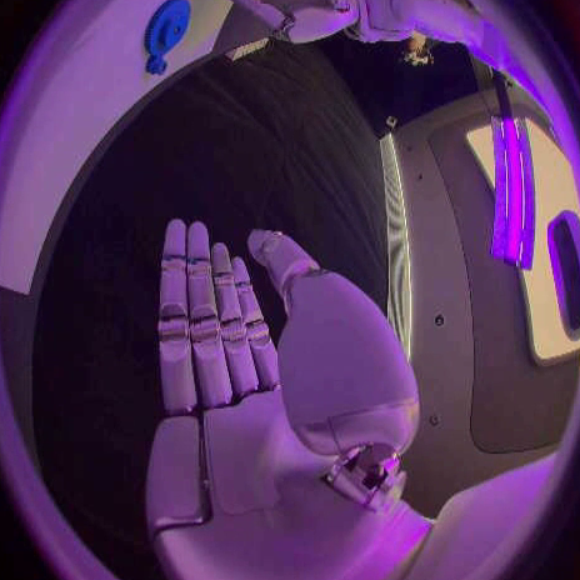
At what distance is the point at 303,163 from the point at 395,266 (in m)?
1.396

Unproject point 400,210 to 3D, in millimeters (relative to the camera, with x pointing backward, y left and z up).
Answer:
(-1653, -1303, 750)

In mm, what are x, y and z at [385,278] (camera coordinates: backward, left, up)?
(-1572, -985, 98)

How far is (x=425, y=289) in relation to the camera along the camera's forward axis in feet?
4.387

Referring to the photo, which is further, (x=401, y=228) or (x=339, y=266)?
(x=401, y=228)

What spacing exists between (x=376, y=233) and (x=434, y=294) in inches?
29.32

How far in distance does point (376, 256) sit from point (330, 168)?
794 mm

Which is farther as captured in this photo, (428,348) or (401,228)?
(401,228)

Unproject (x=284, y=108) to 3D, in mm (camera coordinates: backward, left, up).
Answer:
(-757, 33, 841)

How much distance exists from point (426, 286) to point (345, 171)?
45.89 inches

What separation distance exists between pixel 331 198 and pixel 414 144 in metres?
1.774

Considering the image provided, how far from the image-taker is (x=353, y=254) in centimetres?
112.2

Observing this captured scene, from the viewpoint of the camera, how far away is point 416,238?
1.467 m

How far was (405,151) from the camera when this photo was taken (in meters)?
1.624

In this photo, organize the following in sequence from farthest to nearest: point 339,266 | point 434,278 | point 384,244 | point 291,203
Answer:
point 384,244, point 434,278, point 339,266, point 291,203

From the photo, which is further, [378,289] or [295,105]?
[378,289]

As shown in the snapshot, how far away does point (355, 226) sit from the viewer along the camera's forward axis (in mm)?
1175

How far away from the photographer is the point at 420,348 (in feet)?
4.212

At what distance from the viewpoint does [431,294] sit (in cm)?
127.6

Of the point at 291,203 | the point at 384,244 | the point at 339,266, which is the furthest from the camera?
the point at 384,244

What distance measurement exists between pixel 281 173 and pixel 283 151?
11.2 centimetres

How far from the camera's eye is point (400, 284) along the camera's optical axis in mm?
1554

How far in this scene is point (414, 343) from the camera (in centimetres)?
134.2
